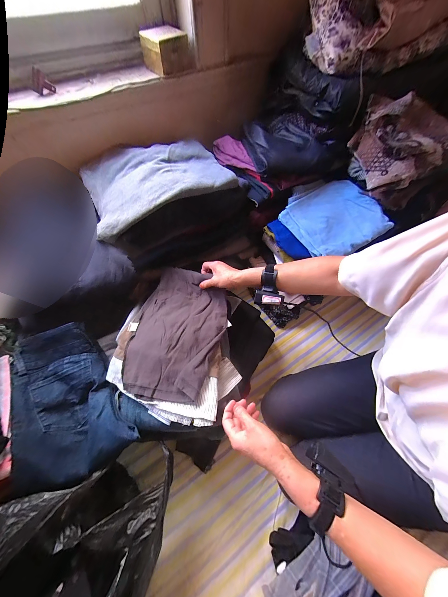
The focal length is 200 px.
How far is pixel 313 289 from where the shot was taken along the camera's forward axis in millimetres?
454

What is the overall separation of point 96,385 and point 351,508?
1.715 ft

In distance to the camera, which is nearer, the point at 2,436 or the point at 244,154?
the point at 2,436

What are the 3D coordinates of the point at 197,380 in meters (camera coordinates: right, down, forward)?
(-0.059, 0.180, 0.447)

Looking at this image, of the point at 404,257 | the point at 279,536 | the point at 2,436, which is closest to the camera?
the point at 404,257

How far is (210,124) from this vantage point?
0.81 m

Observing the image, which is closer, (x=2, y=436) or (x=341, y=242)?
(x=2, y=436)

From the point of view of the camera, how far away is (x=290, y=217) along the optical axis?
0.62m

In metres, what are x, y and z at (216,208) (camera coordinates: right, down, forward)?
(-0.022, -0.279, 0.634)

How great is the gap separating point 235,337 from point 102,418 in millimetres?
396

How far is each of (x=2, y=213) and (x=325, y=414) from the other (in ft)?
3.06

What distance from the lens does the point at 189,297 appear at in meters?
0.59

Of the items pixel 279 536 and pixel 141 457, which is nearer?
pixel 279 536

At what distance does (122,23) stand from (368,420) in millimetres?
1151

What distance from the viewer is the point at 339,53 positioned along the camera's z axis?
20.85 inches

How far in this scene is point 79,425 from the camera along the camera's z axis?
0.46 m

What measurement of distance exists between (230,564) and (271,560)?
9.6cm

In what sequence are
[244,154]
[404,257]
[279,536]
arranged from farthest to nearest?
[244,154] > [279,536] > [404,257]

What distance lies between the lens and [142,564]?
0.39 meters

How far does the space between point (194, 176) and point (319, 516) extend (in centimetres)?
73.9

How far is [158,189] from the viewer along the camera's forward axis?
0.54 metres

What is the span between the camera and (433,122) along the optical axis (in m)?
0.60

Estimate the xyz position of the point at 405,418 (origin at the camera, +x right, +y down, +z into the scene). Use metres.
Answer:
(0.346, 0.228, 0.387)
